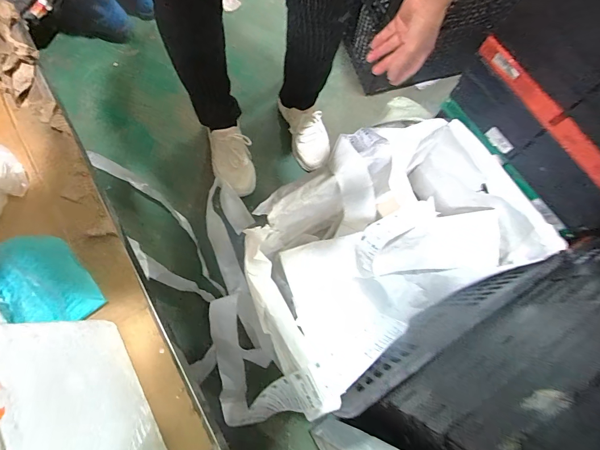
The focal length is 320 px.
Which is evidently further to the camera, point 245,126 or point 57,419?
point 245,126

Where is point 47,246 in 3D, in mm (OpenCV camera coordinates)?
(-416, 35, 530)

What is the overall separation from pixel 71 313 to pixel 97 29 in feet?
2.830

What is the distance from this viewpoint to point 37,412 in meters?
0.285

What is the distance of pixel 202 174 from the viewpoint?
0.862 m

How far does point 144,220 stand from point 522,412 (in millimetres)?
817

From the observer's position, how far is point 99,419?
358 mm

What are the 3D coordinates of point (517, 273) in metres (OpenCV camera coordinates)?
(0.417, 0.092, 0.618)

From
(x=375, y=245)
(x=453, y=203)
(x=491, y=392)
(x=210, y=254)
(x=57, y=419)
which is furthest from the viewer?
(x=210, y=254)

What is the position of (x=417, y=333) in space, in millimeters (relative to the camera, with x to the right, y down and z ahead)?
(233, 214, 636)

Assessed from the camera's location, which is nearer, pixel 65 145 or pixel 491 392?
pixel 491 392

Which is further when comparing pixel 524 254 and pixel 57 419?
pixel 524 254

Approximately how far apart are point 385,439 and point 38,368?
1.448ft

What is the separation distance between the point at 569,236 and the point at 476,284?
196mm

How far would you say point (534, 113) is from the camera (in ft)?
1.957

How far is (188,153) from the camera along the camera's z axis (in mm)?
875

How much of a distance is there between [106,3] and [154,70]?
7.68 inches

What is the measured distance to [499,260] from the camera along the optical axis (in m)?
0.630

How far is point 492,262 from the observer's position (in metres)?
0.643

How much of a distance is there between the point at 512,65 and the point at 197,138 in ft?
2.400

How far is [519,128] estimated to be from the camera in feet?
2.086

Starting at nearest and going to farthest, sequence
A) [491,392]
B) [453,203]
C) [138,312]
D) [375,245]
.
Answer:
[491,392] < [138,312] < [375,245] < [453,203]

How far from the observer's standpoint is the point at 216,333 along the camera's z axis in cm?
67.1
